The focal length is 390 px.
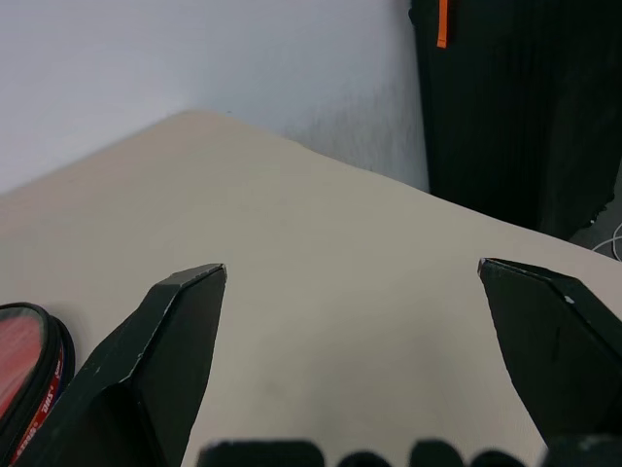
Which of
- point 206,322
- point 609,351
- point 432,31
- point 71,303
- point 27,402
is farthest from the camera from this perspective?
point 432,31

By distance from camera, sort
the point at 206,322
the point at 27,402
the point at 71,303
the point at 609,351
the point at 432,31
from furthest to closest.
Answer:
the point at 432,31 > the point at 71,303 > the point at 27,402 > the point at 206,322 > the point at 609,351

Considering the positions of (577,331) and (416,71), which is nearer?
(577,331)

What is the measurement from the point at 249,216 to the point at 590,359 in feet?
0.975

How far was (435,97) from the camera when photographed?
93.4 centimetres

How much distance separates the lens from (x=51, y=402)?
22.3 cm

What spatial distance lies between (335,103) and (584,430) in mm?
849

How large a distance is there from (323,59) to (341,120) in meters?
0.137

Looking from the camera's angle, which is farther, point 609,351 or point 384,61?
point 384,61

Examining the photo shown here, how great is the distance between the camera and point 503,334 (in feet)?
0.304

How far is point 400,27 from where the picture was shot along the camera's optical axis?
2.869 feet

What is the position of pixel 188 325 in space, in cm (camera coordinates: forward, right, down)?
(7.6, -2.3, 1.8)

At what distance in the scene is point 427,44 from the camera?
854 mm

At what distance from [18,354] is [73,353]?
0.121 ft

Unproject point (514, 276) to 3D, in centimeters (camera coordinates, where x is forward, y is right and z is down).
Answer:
(8.8, 4.8, 1.0)

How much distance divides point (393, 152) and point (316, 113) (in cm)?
27.6

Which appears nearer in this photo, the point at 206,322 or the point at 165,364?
the point at 165,364

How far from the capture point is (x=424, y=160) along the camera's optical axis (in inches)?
43.30

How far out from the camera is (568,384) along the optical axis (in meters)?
0.070

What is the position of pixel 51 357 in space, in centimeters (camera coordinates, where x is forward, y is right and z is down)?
(23.7, -15.9, 7.7)

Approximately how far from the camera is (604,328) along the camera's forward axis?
65mm

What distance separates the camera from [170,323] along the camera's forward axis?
0.069 metres
